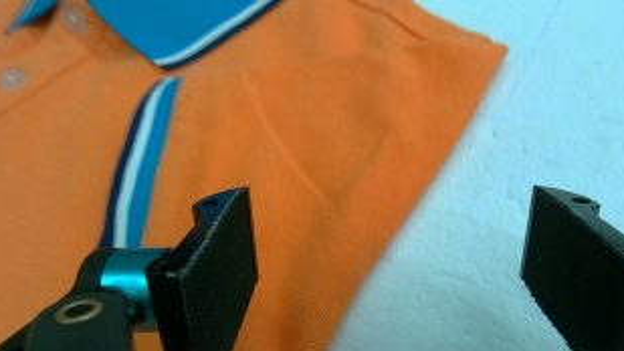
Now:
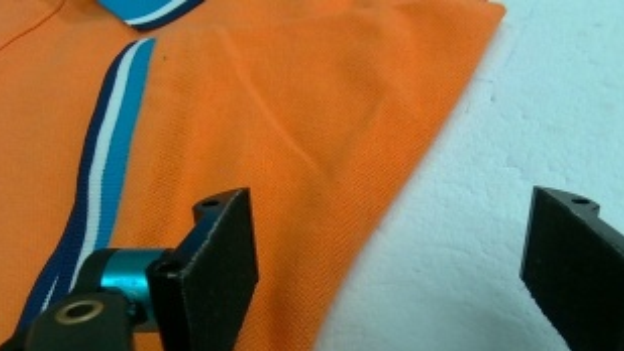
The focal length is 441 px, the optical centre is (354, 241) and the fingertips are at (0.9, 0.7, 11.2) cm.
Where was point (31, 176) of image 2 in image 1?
[64, 205]
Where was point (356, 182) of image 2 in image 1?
[362, 214]
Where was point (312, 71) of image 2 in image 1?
[324, 109]
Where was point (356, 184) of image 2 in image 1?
[362, 216]
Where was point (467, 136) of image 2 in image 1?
[469, 169]
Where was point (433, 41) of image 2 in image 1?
[438, 79]
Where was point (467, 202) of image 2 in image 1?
[468, 233]
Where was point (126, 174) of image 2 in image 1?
[150, 205]
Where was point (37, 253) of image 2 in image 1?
[66, 277]
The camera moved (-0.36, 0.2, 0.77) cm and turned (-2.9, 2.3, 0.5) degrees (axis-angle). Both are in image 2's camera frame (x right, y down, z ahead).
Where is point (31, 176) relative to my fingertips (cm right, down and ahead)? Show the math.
In image 1: (64, 205)
Lens distortion: small
Corrected for the turn = (64, 205) rotated by (2.9, -2.3, -0.5) degrees = (36, 184)
Disparity in y = 184 - 176 = 8 px, too small to triangulate
Depth by eye ~ 15.1 cm
Right of the camera ~ -11.2 cm
Down from the camera ~ -2.3 cm
Offset = (right, down, depth) - fingertips = (-11.2, -2.3, 15.1) - (0.9, 0.7, 11.2) = (-12.1, -3.0, 3.9) cm
Between the fingers? no
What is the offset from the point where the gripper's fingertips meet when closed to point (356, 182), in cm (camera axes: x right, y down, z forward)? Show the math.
In image 1: (362, 214)
Lens distortion: small
Corrected for the turn = (362, 214) rotated by (2.9, -2.3, -0.5) degrees = (344, 192)
Disparity in x = 344 - 356 = -12 px
Pixels from centre = 344 - 354 = -10 px
Depth = (focal length * move right - pixels from centre * move ahead) / disparity = (441 * (-0.36) - (-10) * 0.77) / (-12) = (-158.76 - (-7.7)) / (-12) = -151.06 / (-12) = 12.6 cm
Right of the camera = (x - centre x) * depth / focal length = (356 - 354) * 12.6 / 441 = 0.1 cm
Down from the camera = (y - centre y) * depth / focal length = (182 - 241) * 12.6 / 441 = -1.7 cm
Offset = (right, down, depth) - fingertips = (0.1, -1.7, 12.6) - (0.9, 0.7, 11.2) = (-0.8, -2.4, 1.4) cm
Between the fingers? no
